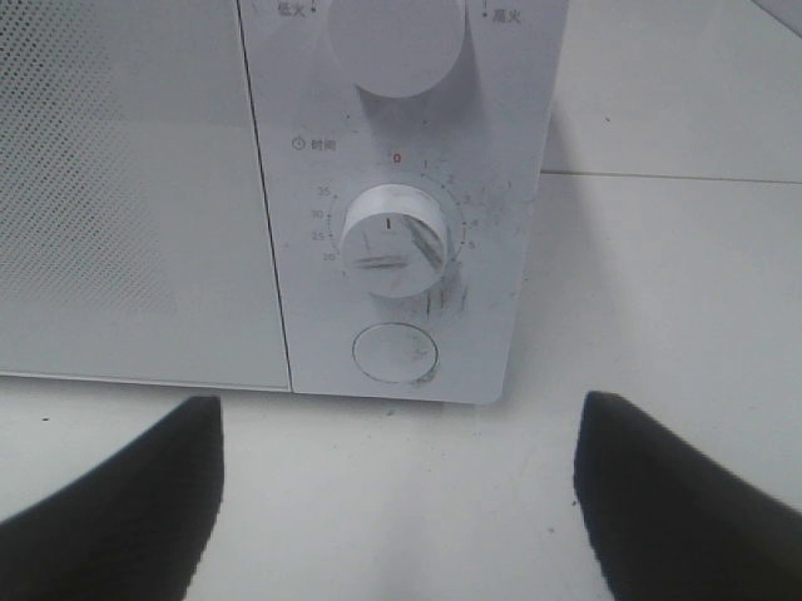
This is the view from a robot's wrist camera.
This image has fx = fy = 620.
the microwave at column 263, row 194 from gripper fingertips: 125 mm
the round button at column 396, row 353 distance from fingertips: 142 mm
